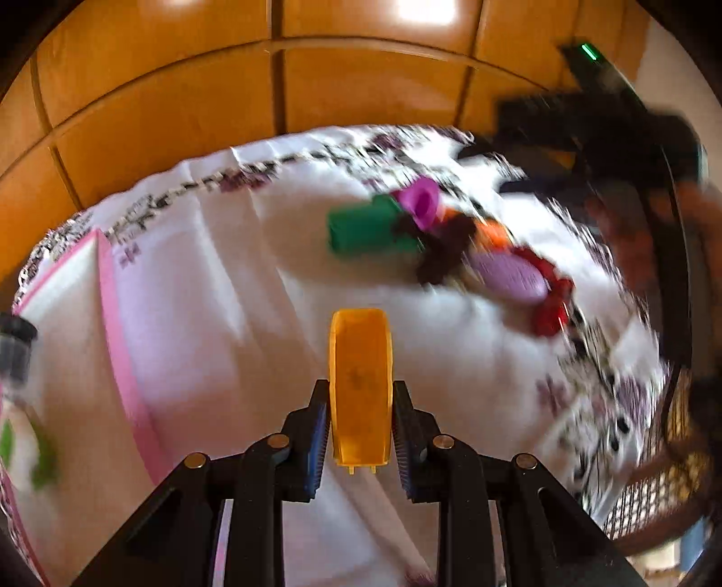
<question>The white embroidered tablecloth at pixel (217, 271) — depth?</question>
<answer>19.0 cm</answer>
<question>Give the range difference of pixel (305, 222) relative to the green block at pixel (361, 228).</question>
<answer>3.3 cm</answer>
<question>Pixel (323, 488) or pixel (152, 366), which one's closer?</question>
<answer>Pixel (323, 488)</answer>
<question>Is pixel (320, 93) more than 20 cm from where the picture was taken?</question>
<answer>Yes</answer>
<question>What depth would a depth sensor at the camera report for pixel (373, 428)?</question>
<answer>10.1 cm</answer>
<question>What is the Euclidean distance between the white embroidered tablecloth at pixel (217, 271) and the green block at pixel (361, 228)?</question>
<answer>11.4 cm</answer>
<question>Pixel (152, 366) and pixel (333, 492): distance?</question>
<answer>13.7 cm</answer>
